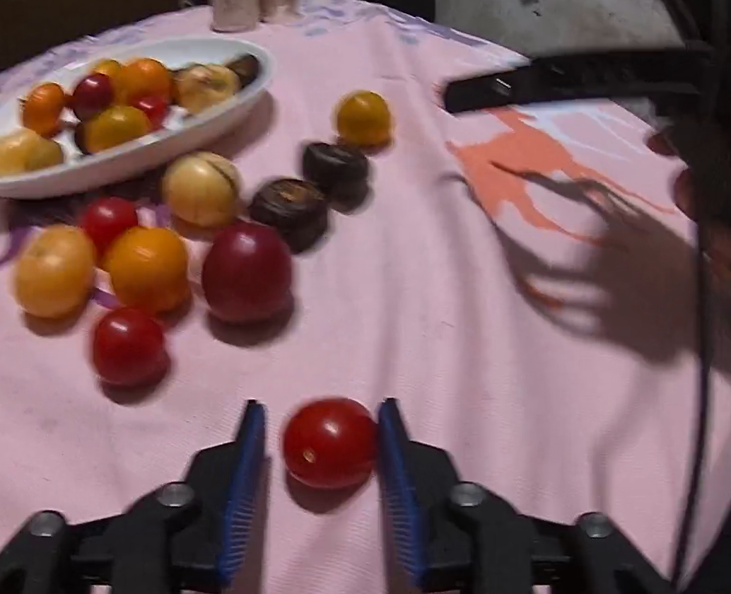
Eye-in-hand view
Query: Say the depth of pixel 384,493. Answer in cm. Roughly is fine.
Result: 12 centimetres.
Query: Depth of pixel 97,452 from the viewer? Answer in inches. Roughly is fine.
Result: 5 inches.
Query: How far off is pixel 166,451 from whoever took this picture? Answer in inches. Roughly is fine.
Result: 5 inches.
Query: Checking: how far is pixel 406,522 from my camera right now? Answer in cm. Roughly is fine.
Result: 8 centimetres.
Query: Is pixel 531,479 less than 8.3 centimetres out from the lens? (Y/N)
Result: N.
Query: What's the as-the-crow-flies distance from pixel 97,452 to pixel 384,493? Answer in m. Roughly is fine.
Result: 0.10 metres.
